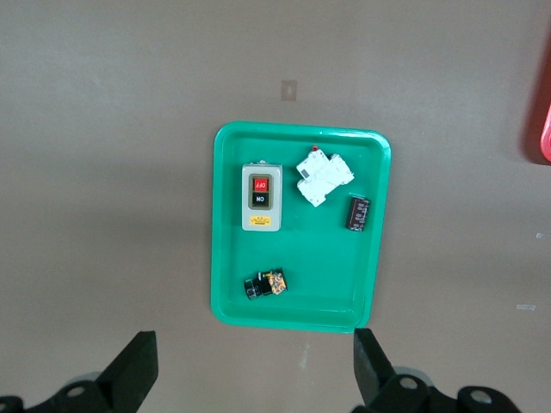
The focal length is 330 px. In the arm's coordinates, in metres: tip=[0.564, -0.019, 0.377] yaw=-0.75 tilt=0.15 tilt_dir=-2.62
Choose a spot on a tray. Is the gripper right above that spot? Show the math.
Tray: pixel (328, 260)
Where the gripper would land: (281, 200)
Offset right in the picture ≈ 0.075 m
Offset up in the picture ≈ -0.108 m
Picture right, in the arm's axes = (cos(yaw), sin(yaw)) = (cos(-0.75), sin(-0.75)) = (0.732, -0.682)
Picture up, in the arm's axes = (-sin(yaw), cos(yaw)) = (0.682, 0.732)
Move = offset right * picture right + offset up * picture up = 0.075 * (0.732, -0.682) + (-0.108) * (0.682, 0.732) = (-0.019, -0.130) m
Goal = tip + move = (0.564, -0.019) + (-0.019, -0.130) = (0.545, -0.149) m
Length of the move = sqrt((-0.019)^2 + (-0.130)^2) = 0.131 m
Lined up (within 0.02 m)? 0.131 >= 0.02, so no
